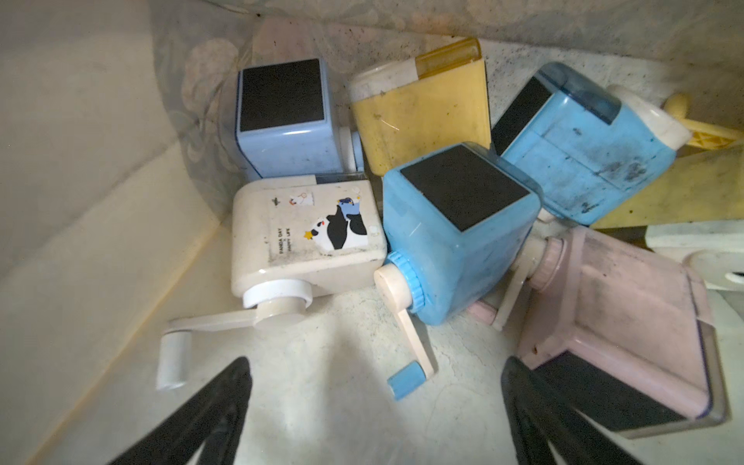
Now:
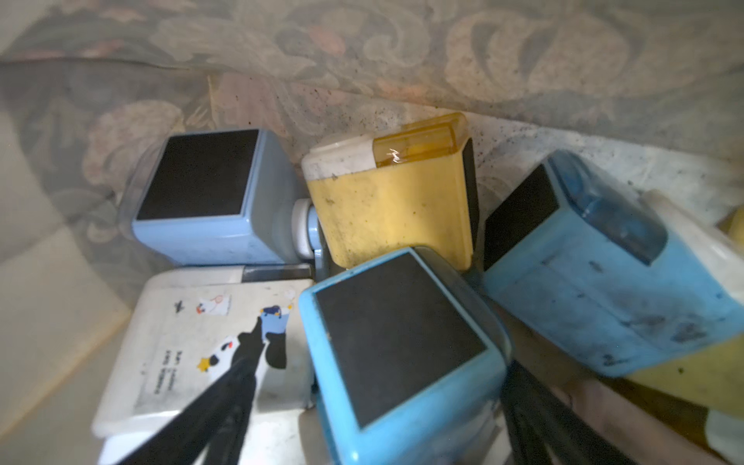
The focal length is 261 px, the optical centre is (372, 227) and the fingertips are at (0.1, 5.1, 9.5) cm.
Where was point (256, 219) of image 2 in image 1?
[333, 126]
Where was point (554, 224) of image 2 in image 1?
[549, 106]
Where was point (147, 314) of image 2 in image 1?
[252, 208]
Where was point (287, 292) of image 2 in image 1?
[353, 189]
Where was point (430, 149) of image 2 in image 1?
[461, 59]
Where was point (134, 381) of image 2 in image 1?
[261, 248]
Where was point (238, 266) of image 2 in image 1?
[309, 174]
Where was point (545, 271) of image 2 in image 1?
[543, 142]
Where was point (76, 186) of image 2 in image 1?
[179, 109]
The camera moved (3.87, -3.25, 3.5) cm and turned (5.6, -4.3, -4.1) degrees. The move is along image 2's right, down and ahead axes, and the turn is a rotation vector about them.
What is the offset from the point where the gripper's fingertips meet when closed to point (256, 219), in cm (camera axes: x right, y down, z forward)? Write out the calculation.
Same point in image 1: (333, 126)
Lens distortion: small
Without the rotation = (333, 126) rotated by (-5.6, 4.3, 4.1) degrees = (360, 153)
Disparity in x = 360 - 256 = 104 px
Pixels from centre = 360 - 372 = -12 px
Depth = (focal length · move right - pixels from centre · move ahead) / disparity = (261 · 3.87 - (-12) · 3.5) / 104 = (1010.07 - (-42)) / 104 = 1052.07 / 104 = 10.1 cm
Right of the camera = (x - centre x) · depth / focal length = (256 - 372) · 10.1 / 261 = -4.5 cm
Down from the camera = (y - centre y) · depth / focal length = (219 - 227) · 10.1 / 261 = -0.3 cm
Offset = (right, down, depth) - fingertips = (-4.5, -0.3, 10.1) - (0.1, 5.1, 9.5) = (-4.6, -5.4, 0.6) cm
Between the fingers? no
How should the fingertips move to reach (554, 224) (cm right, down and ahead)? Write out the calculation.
Same point in image 1: (549, 106)
Lens distortion: small, but non-square pixels can throw off triangulation
Estimated depth ≈ 9.2 cm
Right of the camera = (x - centre x) · depth / focal length = (554 - 372) · 9.2 / 261 = 6.4 cm
Down from the camera = (y - centre y) · depth / focal length = (224 - 227) · 9.2 / 261 = -0.1 cm
Offset = (right, down, depth) - fingertips = (6.4, -0.1, 9.2) - (0.1, 5.1, 9.5) = (6.3, -5.2, -0.3) cm
Between the fingers? no
